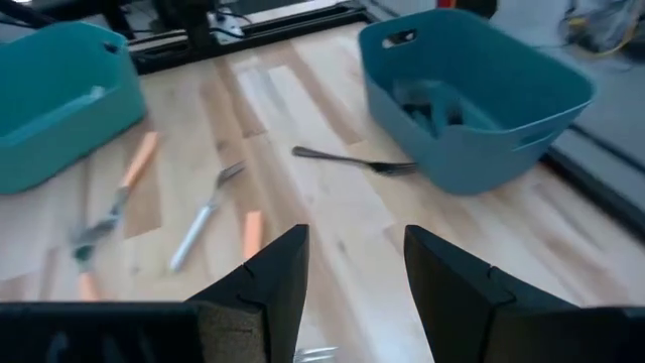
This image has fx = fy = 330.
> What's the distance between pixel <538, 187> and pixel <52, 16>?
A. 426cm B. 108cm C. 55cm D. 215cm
B
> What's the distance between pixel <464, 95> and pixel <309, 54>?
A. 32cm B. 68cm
A
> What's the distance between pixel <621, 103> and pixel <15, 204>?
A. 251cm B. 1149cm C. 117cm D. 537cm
A
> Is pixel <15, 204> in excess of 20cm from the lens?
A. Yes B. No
A
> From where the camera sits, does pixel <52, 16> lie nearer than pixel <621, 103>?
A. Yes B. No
A
